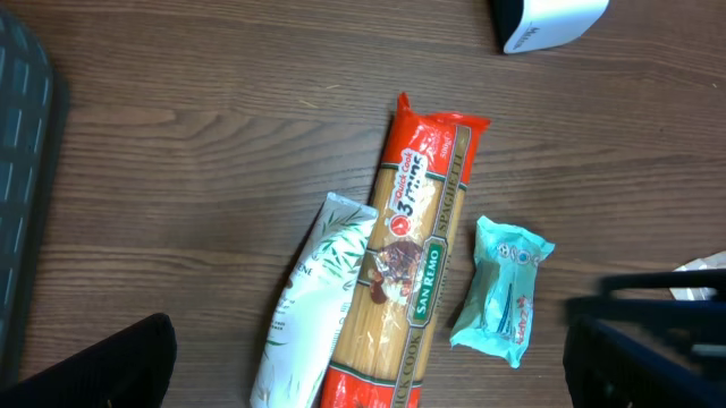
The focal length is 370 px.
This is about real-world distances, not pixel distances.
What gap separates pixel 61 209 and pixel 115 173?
5.1cm

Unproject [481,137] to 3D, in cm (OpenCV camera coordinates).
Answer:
(11.8, -6.8, 37.0)

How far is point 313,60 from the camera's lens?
0.349 meters

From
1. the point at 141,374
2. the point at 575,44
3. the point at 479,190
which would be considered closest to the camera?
the point at 141,374

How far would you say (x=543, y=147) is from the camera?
38.0 cm

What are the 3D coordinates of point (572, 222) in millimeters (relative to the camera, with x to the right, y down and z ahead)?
(216, 18, 380)

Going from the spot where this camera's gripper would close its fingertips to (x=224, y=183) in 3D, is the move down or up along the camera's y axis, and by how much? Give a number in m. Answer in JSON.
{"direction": "up", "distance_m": 0.054}

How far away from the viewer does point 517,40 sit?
1.159 ft

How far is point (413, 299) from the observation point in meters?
0.316

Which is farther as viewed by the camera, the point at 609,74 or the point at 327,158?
the point at 609,74

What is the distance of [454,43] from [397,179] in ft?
0.537

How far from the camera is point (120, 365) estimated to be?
0.243 feet

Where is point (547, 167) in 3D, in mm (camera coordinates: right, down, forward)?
(189, -40, 379)

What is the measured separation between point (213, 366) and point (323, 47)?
1.014 feet

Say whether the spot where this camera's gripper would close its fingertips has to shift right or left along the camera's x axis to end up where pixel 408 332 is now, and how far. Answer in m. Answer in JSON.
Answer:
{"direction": "right", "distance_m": 0.039}

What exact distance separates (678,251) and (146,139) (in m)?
0.551

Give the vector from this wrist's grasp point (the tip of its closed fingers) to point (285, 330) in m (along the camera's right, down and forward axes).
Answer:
(-0.061, 0.065, 0.195)

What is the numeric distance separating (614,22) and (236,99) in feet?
1.349

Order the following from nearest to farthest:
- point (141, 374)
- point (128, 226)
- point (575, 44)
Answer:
point (141, 374) → point (128, 226) → point (575, 44)

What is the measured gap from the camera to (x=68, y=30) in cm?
31.8

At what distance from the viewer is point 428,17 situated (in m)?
0.369

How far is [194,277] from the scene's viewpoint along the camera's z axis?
322 mm

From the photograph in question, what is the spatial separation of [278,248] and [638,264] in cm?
37.5

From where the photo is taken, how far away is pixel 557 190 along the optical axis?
38.0cm

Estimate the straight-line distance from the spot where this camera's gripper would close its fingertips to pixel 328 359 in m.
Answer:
0.236

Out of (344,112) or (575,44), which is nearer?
(344,112)

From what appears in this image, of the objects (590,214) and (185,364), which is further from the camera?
(590,214)
